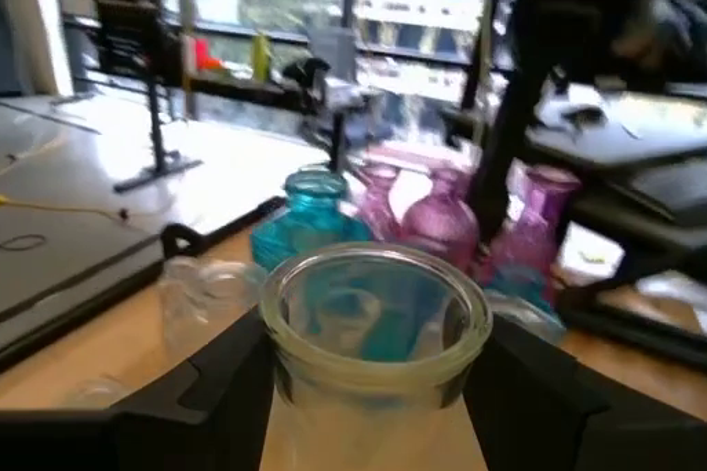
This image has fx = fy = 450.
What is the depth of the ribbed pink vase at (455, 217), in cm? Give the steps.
Actual size: about 4.7 cm
Edge pixels: (420, 201), (477, 227)
Size in pixels = sqrt((477 - 420)^2 + (227 - 201)^2) = 63 px
Depth = focal length * actual size / size in pixels = 450 * 4.7 / 63 = 33.6 cm
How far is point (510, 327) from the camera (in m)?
0.09
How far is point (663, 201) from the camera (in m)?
0.81
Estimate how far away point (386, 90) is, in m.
3.27
